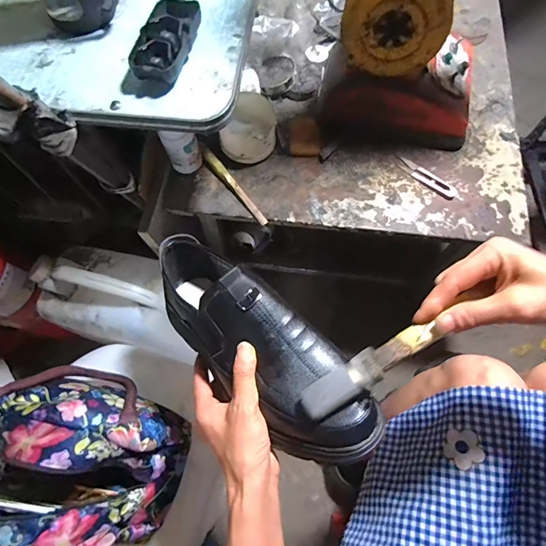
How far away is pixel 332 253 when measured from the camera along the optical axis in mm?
909

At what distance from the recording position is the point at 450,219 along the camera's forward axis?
1.781 ft

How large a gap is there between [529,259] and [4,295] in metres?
0.721

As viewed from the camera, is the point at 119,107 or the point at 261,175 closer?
the point at 119,107

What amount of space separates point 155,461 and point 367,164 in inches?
20.29

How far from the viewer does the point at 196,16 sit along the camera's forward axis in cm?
40.7

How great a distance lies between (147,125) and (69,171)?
0.608 feet

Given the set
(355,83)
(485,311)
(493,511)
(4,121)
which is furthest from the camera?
(355,83)

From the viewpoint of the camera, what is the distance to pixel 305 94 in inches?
24.69

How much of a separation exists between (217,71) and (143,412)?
1.340 ft

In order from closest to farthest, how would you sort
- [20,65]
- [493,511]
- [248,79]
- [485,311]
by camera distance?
[485,311], [493,511], [20,65], [248,79]

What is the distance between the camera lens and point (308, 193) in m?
0.565

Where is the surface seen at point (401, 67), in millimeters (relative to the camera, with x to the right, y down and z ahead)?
(176, -281, 497)

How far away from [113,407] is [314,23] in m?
0.721

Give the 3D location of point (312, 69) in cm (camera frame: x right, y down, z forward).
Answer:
(7.0, -36.0, 64.2)

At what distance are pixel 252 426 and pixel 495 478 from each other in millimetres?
262

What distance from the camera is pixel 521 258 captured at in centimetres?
26.5

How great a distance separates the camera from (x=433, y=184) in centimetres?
56.3

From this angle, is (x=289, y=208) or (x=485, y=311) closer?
(x=485, y=311)

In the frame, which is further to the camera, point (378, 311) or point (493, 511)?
point (378, 311)

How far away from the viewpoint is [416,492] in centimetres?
39.4

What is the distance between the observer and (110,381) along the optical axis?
51.3 centimetres

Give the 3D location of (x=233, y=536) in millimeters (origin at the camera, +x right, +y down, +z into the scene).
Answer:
(-30, 201, 278)
